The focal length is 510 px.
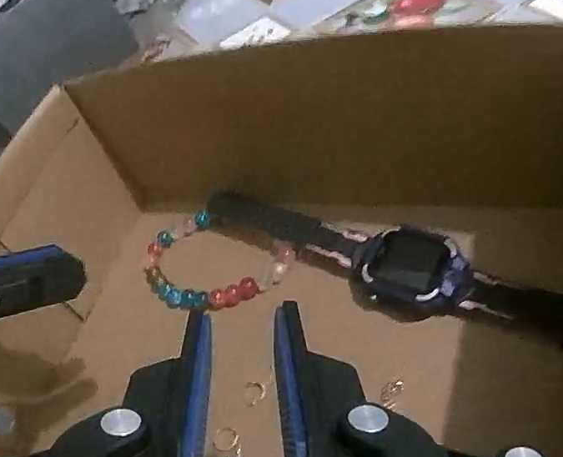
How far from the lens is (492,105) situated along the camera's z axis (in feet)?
0.689

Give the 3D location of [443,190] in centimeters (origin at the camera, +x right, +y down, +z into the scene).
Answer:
(8.5, -1.9, 25.8)

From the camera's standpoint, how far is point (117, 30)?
1563 millimetres

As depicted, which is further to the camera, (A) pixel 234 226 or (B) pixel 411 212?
(A) pixel 234 226

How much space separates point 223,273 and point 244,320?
0.038 m

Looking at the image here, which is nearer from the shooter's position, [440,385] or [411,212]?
[440,385]

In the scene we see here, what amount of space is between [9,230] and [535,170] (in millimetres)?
278

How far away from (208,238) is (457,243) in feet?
0.500

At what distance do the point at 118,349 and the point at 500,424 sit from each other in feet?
0.698

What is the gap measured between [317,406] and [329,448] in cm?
1.0

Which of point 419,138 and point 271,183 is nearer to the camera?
point 419,138

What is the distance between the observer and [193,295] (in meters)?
0.288

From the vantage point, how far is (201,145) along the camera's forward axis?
0.966ft

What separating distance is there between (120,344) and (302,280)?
0.380 feet

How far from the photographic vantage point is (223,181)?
12.45 inches

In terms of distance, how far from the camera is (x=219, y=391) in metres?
0.251

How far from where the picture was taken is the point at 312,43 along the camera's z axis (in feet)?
0.720

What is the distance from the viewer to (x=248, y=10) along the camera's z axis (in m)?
0.506

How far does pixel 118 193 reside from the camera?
33.9 centimetres

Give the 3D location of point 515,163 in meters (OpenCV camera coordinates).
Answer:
(0.113, -0.030, 0.228)

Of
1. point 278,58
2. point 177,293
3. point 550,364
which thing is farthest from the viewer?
point 177,293

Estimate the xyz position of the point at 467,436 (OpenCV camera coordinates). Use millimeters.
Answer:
(80, 89, 197)

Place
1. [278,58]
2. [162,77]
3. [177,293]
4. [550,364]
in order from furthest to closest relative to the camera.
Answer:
[177,293]
[162,77]
[278,58]
[550,364]
